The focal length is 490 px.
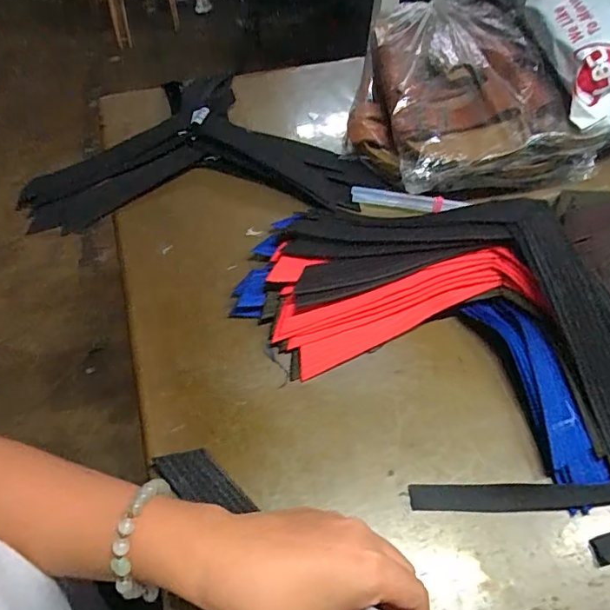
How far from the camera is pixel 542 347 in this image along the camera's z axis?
0.380 m

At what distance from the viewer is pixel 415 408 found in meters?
0.368

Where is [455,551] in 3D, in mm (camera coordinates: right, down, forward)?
(93, 153, 315)

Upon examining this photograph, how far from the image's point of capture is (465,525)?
0.324 metres

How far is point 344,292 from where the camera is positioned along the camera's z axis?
39.4 cm

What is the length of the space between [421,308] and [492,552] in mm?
173

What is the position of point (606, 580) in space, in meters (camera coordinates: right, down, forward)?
(0.182, 0.165, 0.310)

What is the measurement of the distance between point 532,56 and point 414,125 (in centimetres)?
13.9

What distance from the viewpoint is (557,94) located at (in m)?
0.475

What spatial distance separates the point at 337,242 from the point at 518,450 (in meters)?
0.205

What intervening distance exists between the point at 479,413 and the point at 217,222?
0.276m

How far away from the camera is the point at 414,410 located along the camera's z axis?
0.367m

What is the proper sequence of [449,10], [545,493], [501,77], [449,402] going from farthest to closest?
[449,10], [501,77], [449,402], [545,493]

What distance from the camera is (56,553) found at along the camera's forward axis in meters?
0.270

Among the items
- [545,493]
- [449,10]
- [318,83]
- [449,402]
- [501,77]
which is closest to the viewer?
[545,493]

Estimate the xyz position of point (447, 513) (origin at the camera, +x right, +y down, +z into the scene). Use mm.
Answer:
(92, 134, 327)

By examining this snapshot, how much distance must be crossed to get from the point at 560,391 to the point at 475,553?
13.0cm

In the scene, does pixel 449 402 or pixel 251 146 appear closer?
pixel 449 402

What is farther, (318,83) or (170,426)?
(318,83)

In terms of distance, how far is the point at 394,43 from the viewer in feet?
1.819

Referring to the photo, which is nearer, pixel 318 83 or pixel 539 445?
pixel 539 445

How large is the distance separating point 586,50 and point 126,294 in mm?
471

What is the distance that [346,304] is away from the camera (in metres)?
0.393
